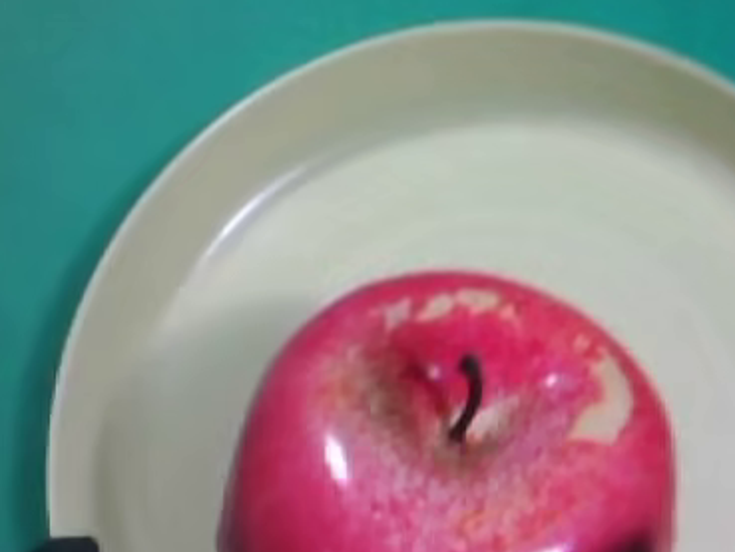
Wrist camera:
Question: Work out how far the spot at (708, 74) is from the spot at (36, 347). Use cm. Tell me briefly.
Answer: Close to 18.1cm.

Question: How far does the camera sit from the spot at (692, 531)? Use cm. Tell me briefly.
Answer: Approximately 22.4cm.

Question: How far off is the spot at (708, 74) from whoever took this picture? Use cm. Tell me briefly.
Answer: I'd estimate 25.3cm.

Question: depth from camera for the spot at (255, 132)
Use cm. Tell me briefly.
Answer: It's about 24.2cm away.

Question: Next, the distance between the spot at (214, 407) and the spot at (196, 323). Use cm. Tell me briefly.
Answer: Around 2.0cm, point to point.

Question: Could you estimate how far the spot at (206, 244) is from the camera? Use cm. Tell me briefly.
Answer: That's 23.8cm.

